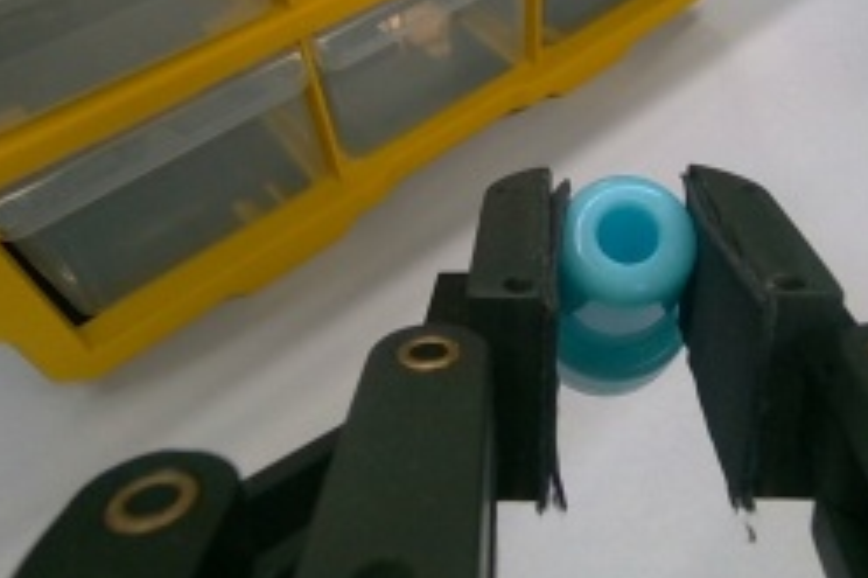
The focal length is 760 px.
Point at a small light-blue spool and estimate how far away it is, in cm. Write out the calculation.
Pixel: (621, 278)
Edges: (623, 391), (630, 178)
Size in pixels = √((630 − 623)² + (391 − 178)²) = 213 px
Actual size ≈ 2.8 cm
Depth = focal length × actual size ÷ size in pixels = 760 × 2.8 ÷ 213 = 10.0 cm
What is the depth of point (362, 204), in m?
0.352
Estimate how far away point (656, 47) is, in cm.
45.0
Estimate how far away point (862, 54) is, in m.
0.450
